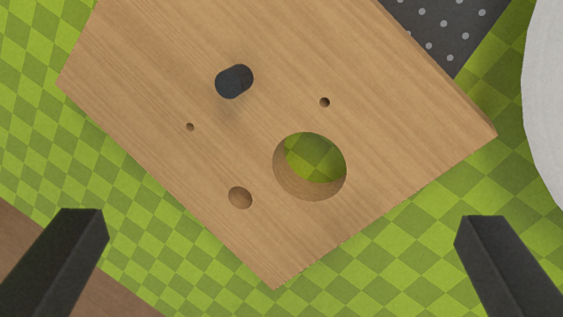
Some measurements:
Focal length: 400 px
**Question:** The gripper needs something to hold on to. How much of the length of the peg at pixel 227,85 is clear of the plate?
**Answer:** 14 mm

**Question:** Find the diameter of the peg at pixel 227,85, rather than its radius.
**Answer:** 12 mm

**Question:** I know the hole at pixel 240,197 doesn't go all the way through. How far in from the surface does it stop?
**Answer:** 11 mm

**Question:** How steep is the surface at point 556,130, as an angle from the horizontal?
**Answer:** 31°

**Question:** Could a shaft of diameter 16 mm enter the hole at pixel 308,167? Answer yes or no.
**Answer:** yes

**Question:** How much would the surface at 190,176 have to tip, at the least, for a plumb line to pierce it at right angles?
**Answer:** 0°

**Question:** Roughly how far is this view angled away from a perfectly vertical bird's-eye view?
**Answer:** 30°

